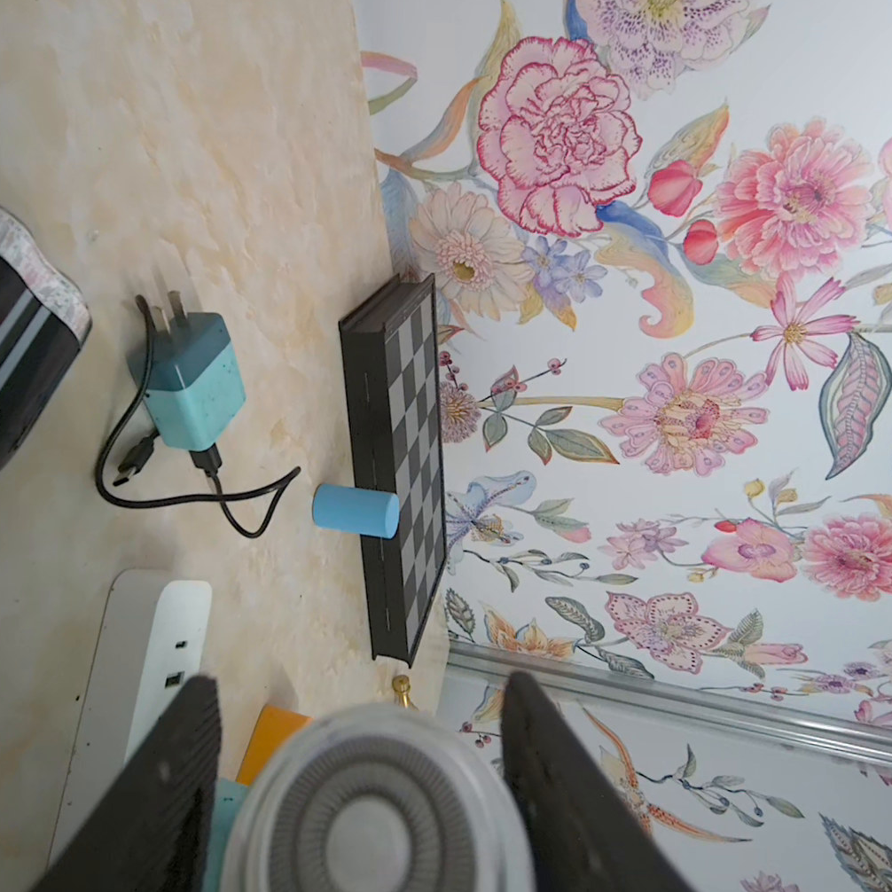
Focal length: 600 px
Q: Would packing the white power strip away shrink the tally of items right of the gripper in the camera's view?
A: No
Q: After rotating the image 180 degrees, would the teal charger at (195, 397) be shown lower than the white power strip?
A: Yes
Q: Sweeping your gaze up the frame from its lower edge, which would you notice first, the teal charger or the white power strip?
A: The white power strip
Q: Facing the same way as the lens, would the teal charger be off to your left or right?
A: Left
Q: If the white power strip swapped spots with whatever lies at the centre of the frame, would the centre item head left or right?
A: Left
